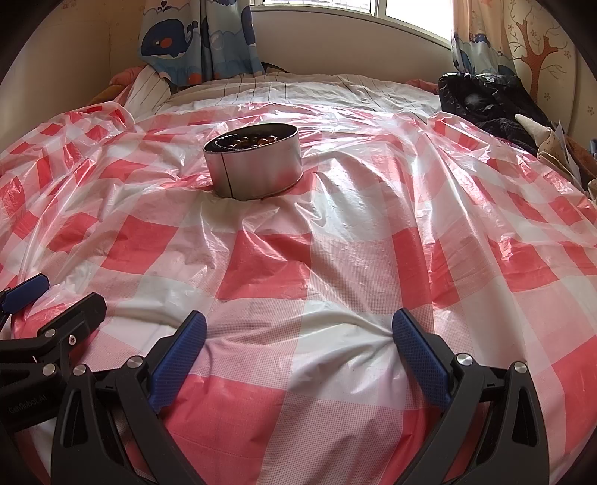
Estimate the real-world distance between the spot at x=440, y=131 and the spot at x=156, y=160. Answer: 54.6 cm
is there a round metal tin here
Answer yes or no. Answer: yes
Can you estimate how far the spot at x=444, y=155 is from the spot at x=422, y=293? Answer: 24.0 cm
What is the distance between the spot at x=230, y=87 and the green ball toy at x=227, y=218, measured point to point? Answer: no green ball toy in this image
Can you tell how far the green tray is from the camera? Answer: no green tray in view
